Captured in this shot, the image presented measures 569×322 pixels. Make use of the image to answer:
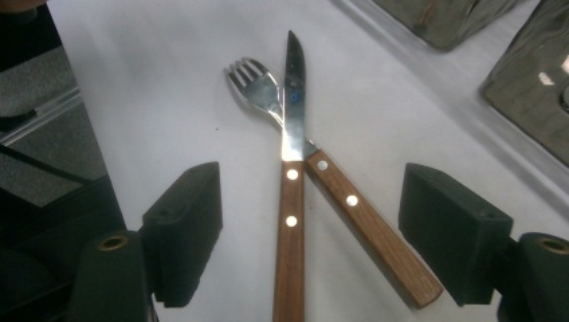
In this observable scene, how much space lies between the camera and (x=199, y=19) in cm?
25.0

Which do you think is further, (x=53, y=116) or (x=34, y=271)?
(x=53, y=116)

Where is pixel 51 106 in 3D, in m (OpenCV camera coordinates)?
(-0.894, -0.209, 1.113)

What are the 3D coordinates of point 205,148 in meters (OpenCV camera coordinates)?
(-0.053, -0.009, 0.200)

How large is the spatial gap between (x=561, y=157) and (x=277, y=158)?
159mm

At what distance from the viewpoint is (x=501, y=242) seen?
0.066m

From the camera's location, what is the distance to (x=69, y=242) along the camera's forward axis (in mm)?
256

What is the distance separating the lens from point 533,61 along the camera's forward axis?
14.3 centimetres

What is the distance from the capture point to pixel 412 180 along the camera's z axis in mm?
91

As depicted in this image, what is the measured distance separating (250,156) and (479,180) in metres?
0.137

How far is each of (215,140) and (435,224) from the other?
153 millimetres

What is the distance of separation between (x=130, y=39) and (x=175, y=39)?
42 millimetres

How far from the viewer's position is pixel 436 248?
0.081 meters

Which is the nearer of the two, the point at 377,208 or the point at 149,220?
the point at 149,220

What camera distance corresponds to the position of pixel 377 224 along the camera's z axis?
0.155 m

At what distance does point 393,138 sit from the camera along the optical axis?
183 millimetres

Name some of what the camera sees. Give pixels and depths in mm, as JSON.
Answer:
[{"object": "crossed knife", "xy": [290, 195], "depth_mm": 165}]
